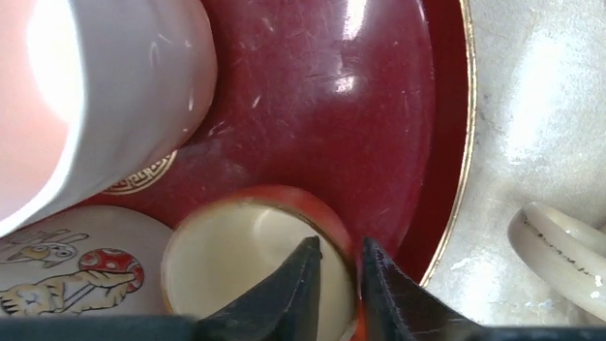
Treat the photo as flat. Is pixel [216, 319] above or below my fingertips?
below
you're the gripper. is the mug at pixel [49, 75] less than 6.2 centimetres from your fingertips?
no
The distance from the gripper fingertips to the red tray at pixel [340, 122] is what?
0.062 metres
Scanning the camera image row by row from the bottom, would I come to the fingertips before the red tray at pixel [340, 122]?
yes
